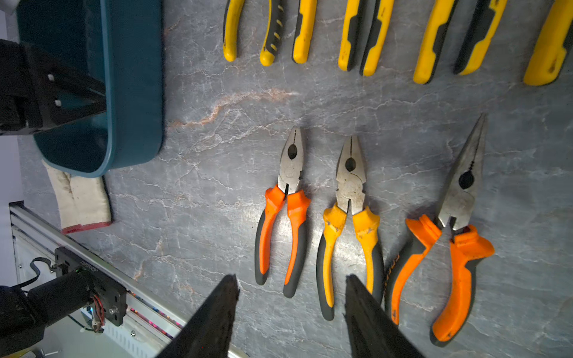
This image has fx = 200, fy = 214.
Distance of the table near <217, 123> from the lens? Roughly 22.6cm from the viewpoint.
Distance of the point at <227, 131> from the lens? Roughly 22.2cm from the viewpoint.
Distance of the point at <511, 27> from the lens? Roughly 13.3cm from the viewpoint.
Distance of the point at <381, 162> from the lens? Roughly 17.1cm from the viewpoint.
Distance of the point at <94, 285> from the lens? Roughly 35.5cm from the viewpoint.
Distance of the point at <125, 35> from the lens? Roughly 19.1cm from the viewpoint.
